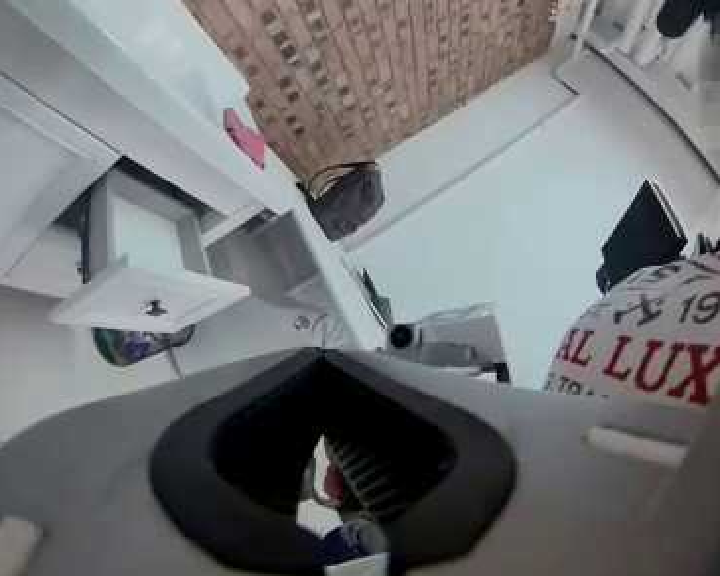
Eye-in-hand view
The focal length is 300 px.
Give me the depth of the spot at (563, 91). In meters, please. Reply in plain English.
It's about 1.75 metres away.
Give me the depth of the spot at (440, 300). In meters, please. Reply in plain English.
It's about 1.82 metres away.
Give me the depth of the spot at (543, 54). In meters, please. Reply in plain English.
It's about 1.78 metres away.
Give me the depth of the spot at (565, 196). In meters, please. Reply in plain English.
It's about 1.73 metres away.
